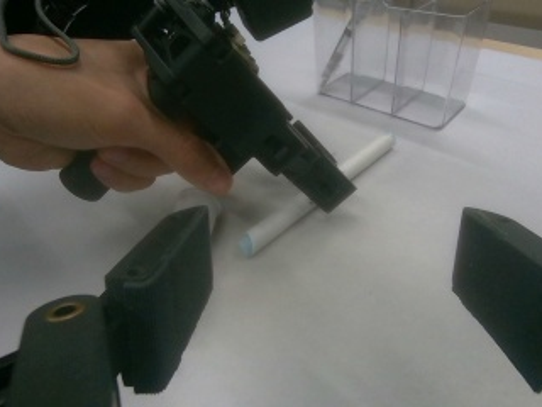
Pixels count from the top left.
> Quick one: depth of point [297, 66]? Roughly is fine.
41 cm
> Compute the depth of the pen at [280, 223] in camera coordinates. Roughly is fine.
22 cm
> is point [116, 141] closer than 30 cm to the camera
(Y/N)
Y
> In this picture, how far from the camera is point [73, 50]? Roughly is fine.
16 cm
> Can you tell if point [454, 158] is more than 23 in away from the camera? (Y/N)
N
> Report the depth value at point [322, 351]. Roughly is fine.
16 cm
